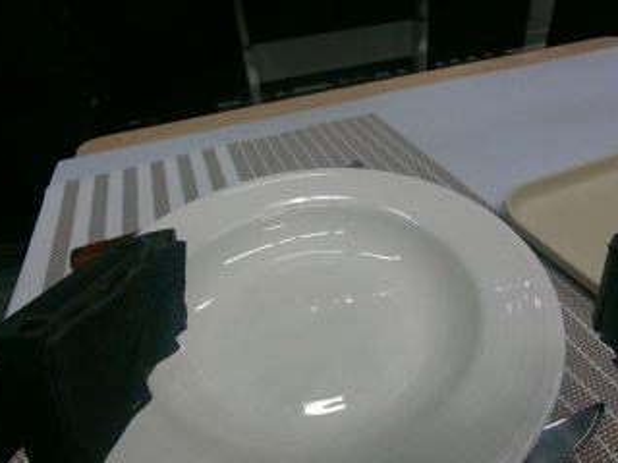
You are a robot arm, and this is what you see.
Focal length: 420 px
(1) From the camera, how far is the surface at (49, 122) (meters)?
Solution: 1.248 m
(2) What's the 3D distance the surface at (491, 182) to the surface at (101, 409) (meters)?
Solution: 0.297 m
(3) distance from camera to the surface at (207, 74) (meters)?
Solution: 1.623 m
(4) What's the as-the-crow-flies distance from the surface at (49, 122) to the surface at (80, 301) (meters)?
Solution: 1.406 m
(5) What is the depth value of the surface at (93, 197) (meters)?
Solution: 0.350 m
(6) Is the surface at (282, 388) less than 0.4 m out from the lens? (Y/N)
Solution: Y
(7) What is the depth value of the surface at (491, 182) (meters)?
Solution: 0.303 m
